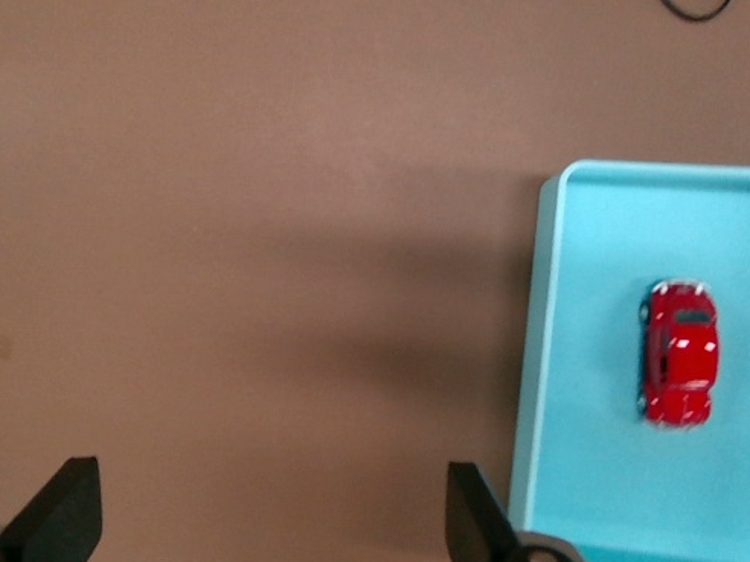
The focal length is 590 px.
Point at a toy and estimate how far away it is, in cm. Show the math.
Position in the image: (682, 355)
Endpoints: (678, 425), (680, 281)
Apparent span = √((680 − 678)² + (425 − 281)²) = 144 px
Real span ≈ 10.8 cm
Depth = focal length × real span ÷ apparent span = 590 × 10.8 ÷ 144 = 44.2 cm
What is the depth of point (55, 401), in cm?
54.5
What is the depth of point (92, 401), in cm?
54.0
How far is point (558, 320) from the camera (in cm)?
46.7
